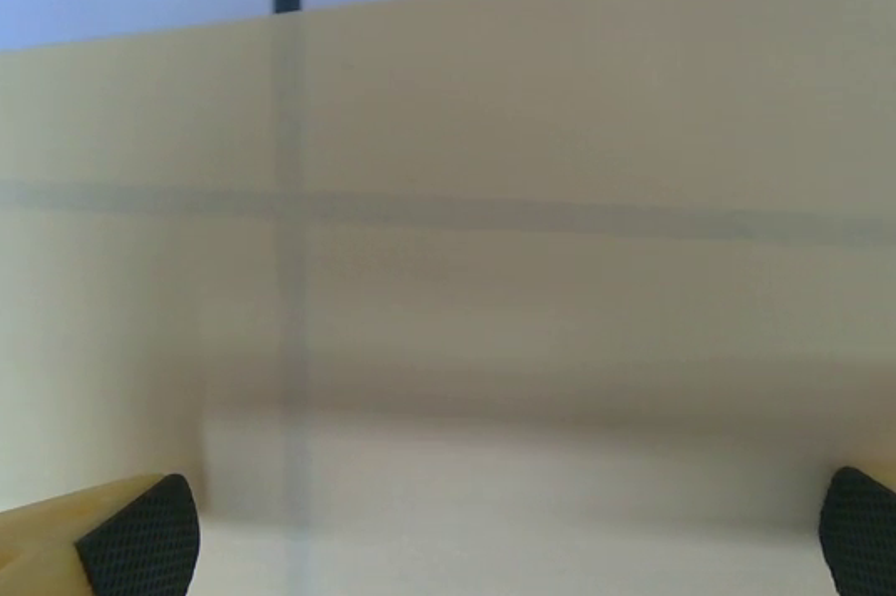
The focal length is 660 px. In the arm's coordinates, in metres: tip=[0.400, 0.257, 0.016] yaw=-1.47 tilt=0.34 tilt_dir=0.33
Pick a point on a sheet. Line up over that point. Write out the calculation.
Sheet: pixel (595, 272)
Going straight down, the gripper lands at: (510, 491)
Error right in the picture: about 0.012 m
Error up in the picture: about 0.033 m
Picture right, in the arm's axes = (cos(yaw), sin(yaw)) = (cos(-1.47), sin(-1.47)) = (0.101, -0.995)
Picture up, in the arm's axes = (-sin(yaw), cos(yaw)) = (0.995, 0.101)
Move = error right * picture right + error up * picture up = 0.012 * (0.101, -0.995) + 0.033 * (0.995, 0.101) = (0.034, -0.009) m
Goal = tip + move = (0.400, 0.257) + (0.034, -0.009) = (0.434, 0.248) m
Length of the move = sqrt(0.034^2 + (-0.009)^2) = 0.035 m
Lined up to begin with (within 0.02 m)? 0.035 >= 0.02, so no
